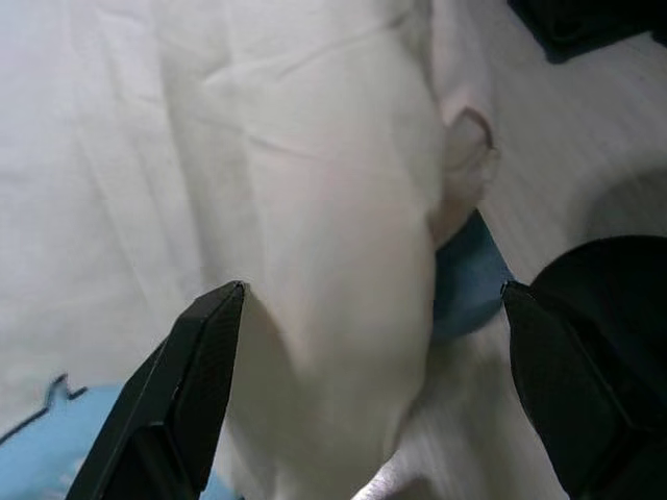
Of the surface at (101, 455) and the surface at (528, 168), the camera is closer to the surface at (101, 455).
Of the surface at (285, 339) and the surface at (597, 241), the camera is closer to the surface at (285, 339).
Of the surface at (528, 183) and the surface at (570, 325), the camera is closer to the surface at (570, 325).
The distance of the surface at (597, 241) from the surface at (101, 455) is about 23.7in.
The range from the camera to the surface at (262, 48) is 4.8in.
